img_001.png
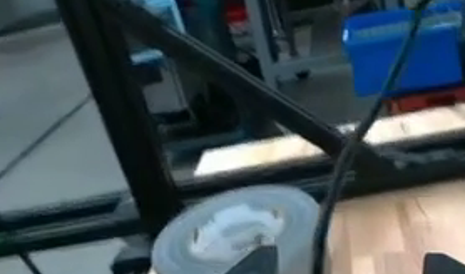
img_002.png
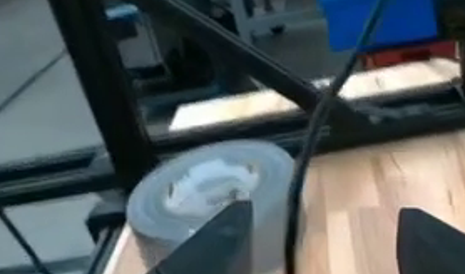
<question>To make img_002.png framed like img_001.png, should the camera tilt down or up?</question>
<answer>Up</answer>
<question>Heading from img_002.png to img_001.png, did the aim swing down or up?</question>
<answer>Up</answer>
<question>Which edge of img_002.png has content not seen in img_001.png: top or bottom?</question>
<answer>Bottom</answer>
